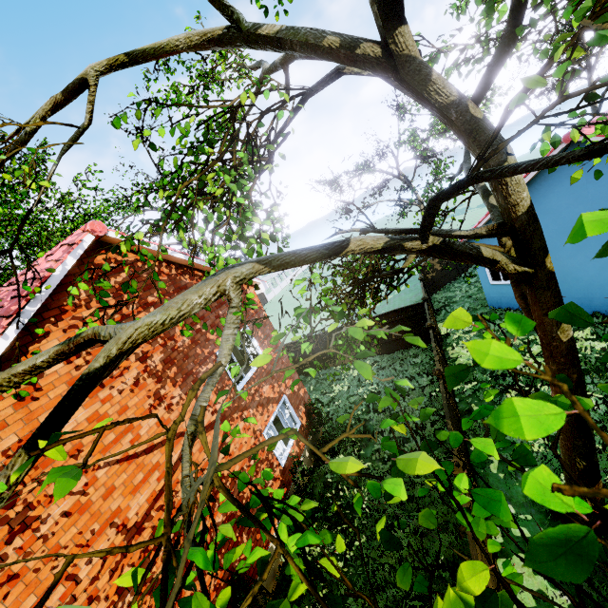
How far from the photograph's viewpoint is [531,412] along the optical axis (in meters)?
0.63

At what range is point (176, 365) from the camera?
7.55 meters

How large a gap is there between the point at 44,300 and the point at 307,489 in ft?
31.0

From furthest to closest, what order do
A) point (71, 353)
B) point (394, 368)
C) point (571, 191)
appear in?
point (394, 368), point (571, 191), point (71, 353)

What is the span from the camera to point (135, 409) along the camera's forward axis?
632cm

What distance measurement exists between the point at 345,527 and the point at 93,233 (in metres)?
9.91

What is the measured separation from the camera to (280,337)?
1843 millimetres

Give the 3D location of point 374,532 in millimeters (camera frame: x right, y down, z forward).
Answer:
(1901, 6136, 8164)

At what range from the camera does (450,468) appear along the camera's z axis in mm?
1511

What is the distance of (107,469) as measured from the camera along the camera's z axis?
5.54 meters

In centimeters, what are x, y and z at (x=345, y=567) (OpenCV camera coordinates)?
(105, 668, 771)

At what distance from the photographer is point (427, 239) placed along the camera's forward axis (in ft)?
12.3

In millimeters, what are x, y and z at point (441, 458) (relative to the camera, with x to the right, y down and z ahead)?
(4202, 4725, 9305)

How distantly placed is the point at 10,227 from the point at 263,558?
21188 mm

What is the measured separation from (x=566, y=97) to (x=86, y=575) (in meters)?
8.11

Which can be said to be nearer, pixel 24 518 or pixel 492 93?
pixel 24 518

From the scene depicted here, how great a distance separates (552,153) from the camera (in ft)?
34.5

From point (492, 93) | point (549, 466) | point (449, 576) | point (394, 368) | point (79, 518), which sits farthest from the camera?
point (394, 368)

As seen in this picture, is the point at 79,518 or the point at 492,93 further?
the point at 492,93

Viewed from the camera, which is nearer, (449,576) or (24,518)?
(24,518)

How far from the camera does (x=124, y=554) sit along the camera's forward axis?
535 centimetres

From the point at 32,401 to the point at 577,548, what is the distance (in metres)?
6.65

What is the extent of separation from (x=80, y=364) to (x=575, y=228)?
23.1 ft
